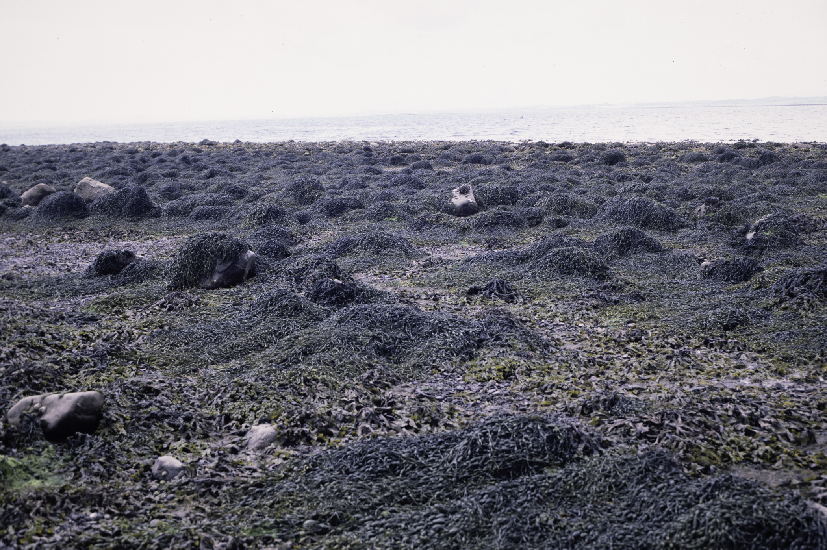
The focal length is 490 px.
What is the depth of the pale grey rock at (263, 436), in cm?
394.1
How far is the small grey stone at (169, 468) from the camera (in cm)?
349.2
